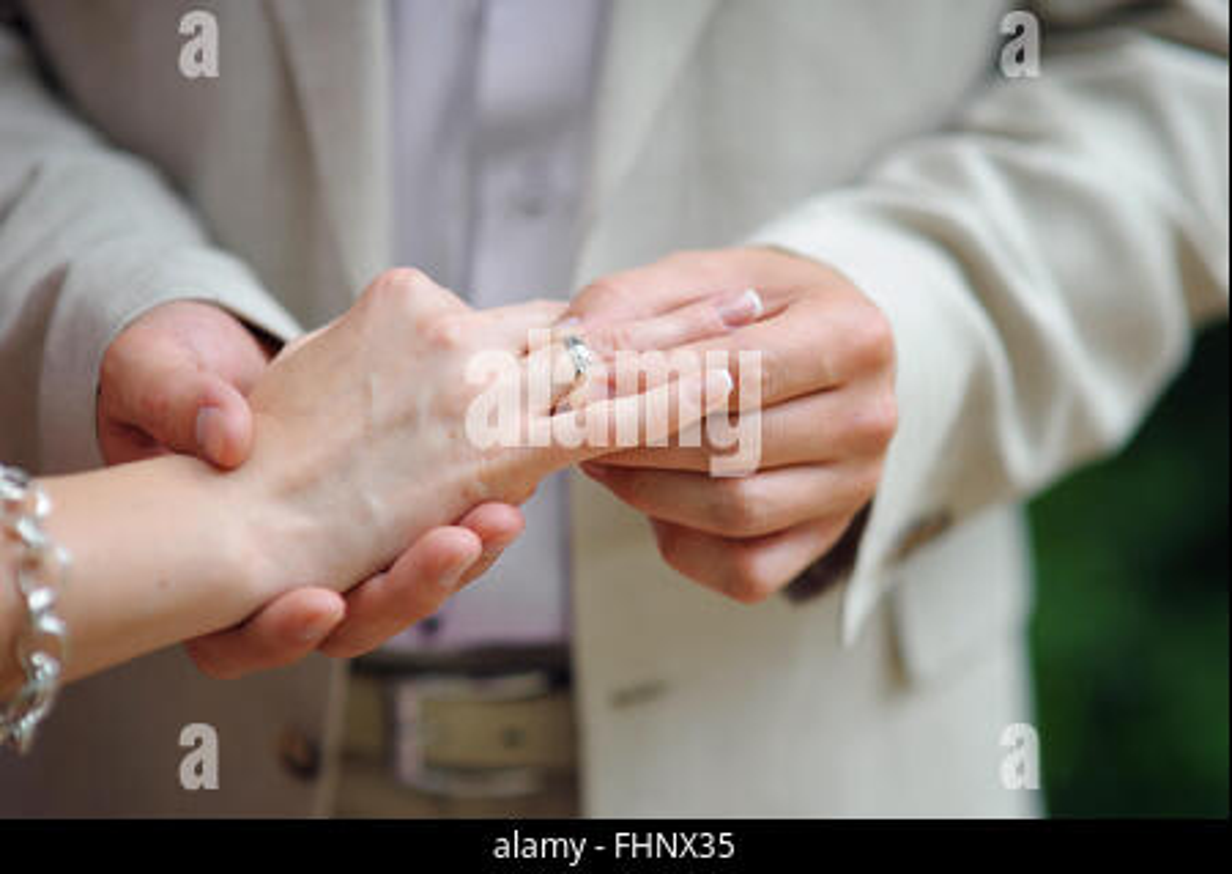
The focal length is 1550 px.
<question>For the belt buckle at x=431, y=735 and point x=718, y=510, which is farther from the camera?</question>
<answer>The belt buckle at x=431, y=735.</answer>
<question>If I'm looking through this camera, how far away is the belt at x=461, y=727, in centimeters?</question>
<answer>Approximately 60.2 centimeters.</answer>
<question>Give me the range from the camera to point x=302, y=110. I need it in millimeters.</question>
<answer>Approximately 555 millimeters.</answer>
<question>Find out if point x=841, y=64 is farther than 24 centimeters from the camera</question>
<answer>Yep.</answer>
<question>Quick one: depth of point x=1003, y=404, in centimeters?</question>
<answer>Approximately 58.7 centimeters.</answer>
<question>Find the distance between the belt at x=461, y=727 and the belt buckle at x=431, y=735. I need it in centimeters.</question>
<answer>Approximately 1.2 centimeters.</answer>
